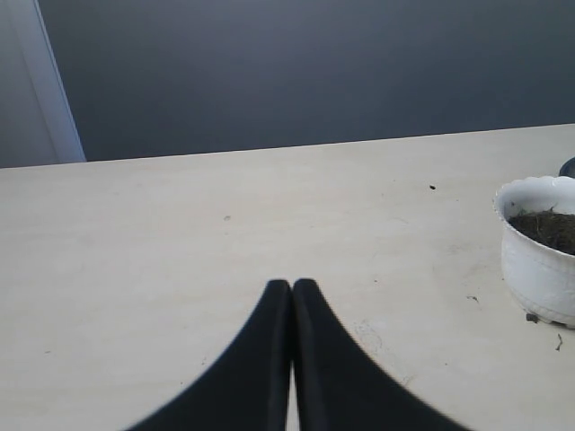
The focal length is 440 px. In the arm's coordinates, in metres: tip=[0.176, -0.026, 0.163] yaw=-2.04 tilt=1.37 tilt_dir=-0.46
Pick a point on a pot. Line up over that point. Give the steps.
Pot: at (537, 275)
Where the gripper would land: below the picture
Error right in the picture ~ 0.194 m
Error up in the picture ~ 0.183 m
Picture right, in the arm's axes = (cos(yaw), sin(yaw)) = (cos(-2.04), sin(-2.04)) = (-0.452, -0.892)
Picture up, in the arm's axes = (-sin(yaw), cos(yaw)) = (0.892, -0.452)
Move = error right * picture right + error up * picture up = 0.194 * (-0.452, -0.892) + 0.183 * (0.892, -0.452) = (0.076, -0.256) m
Target = tip + move = (0.176, -0.026) + (0.076, -0.256) = (0.252, -0.282) m
Length of the move = sqrt(0.076**2 + (-0.256)**2) = 0.267 m
Lined up already (within 0.02 m)? 0.267 >= 0.02, so no
